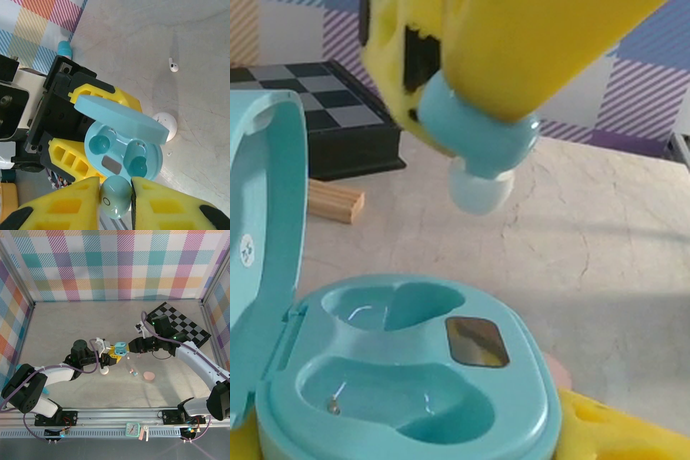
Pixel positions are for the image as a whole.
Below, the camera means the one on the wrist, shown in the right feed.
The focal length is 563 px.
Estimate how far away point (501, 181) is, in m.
0.097
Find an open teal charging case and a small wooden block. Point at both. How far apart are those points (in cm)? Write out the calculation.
Open teal charging case: pixel (406, 397), depth ≈ 7.4 cm
Small wooden block: pixel (333, 198), depth ≈ 43.8 cm
Offset across the image ≈ 6.6 cm
Depth offset = 43.8 − 7.4 = 36.4 cm
Total distance = √(offset across the image² + depth offset²) = √(6.6² + 36.4²) = 37.0 cm
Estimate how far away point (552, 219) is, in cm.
47.6
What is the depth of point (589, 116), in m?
0.681
